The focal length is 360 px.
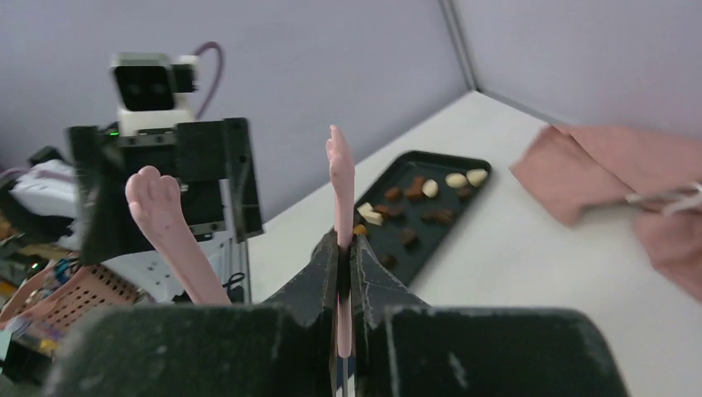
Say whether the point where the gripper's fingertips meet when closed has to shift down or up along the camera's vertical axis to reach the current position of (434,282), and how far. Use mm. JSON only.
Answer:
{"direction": "down", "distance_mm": 114}

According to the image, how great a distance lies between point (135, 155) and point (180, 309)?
0.305 m

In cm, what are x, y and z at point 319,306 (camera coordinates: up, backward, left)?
(-2.2, -7.5, 0.6)

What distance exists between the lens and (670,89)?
1.522ft

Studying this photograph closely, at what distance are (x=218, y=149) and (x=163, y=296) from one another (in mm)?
408

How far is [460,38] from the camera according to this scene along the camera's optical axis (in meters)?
0.853

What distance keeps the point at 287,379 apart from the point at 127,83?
1.045 feet

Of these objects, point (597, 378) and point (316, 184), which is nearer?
point (597, 378)

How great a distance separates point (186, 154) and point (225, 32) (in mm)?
549

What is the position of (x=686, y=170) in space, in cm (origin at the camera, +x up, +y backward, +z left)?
(3.4, -42.0, -39.9)

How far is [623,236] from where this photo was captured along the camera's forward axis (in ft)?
1.551

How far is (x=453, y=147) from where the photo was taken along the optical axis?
78.8 cm

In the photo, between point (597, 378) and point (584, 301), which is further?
point (584, 301)

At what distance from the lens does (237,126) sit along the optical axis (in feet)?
0.982

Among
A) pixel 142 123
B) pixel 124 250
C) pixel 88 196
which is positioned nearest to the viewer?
pixel 88 196

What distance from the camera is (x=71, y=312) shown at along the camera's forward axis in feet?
2.911

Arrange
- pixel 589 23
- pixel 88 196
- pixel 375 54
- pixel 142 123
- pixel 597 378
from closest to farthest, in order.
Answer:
pixel 597 378, pixel 88 196, pixel 142 123, pixel 589 23, pixel 375 54

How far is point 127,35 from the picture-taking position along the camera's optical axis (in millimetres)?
688

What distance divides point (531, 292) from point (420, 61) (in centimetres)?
61.8

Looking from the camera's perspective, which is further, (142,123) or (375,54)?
(375,54)

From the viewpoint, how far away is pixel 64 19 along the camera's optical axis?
64.9 cm

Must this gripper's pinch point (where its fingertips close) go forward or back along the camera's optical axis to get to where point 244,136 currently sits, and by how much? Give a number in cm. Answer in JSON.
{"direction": "forward", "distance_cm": 15.0}

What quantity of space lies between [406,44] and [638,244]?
626 mm

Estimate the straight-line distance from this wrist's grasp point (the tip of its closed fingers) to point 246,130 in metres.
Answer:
0.190

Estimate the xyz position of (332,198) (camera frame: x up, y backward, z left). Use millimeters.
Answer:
(2, -872, 41)

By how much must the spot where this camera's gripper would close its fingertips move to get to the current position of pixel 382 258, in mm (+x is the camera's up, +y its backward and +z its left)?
(-88, -492, -62)

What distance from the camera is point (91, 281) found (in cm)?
88.0
